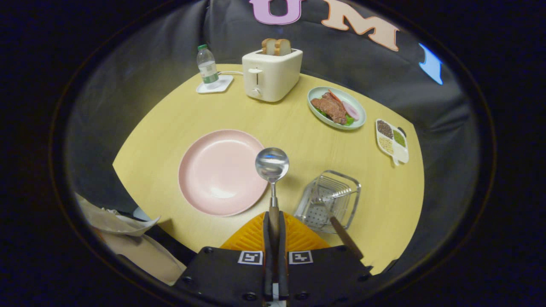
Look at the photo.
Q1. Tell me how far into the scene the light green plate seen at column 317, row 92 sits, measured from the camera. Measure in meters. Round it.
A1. 0.42

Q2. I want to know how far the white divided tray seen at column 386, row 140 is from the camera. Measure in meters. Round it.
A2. 0.34

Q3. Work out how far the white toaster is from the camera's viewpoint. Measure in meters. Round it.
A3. 0.31

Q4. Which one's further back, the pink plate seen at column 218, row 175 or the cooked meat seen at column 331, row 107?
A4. cooked meat

